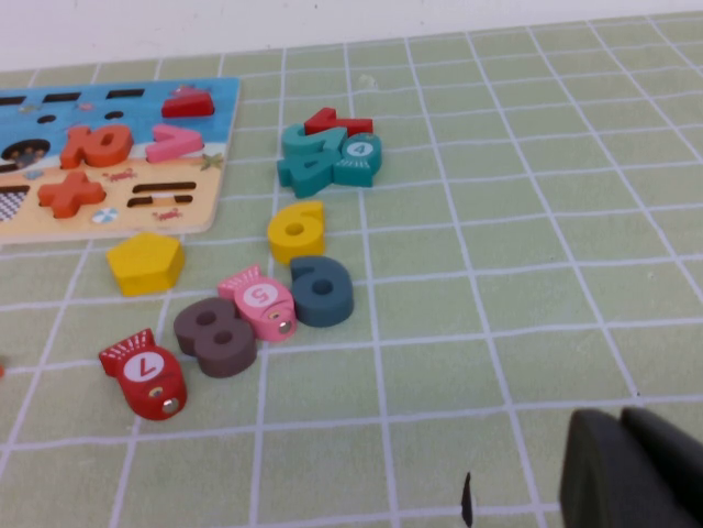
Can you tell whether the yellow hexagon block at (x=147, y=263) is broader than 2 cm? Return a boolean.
true

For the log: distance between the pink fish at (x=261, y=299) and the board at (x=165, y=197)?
11.9 cm

